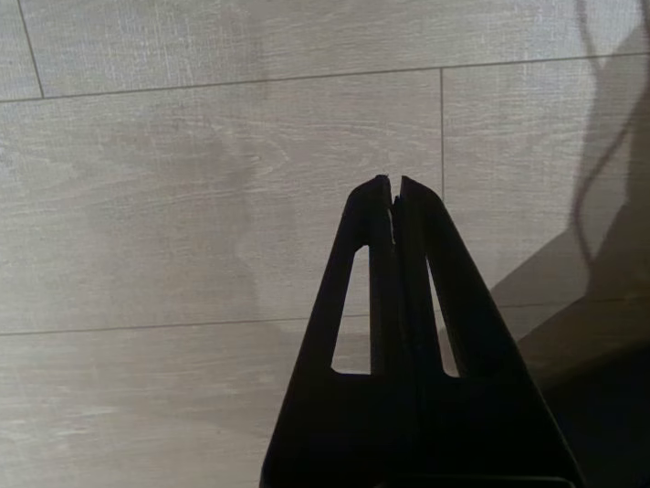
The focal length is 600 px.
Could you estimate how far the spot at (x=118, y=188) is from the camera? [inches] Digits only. 18.0
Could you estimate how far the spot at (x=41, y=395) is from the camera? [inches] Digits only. 21.3
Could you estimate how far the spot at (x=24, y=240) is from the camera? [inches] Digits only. 18.9
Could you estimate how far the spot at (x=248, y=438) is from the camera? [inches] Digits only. 21.7
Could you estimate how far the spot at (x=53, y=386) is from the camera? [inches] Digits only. 21.1
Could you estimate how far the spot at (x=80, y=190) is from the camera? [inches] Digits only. 18.1
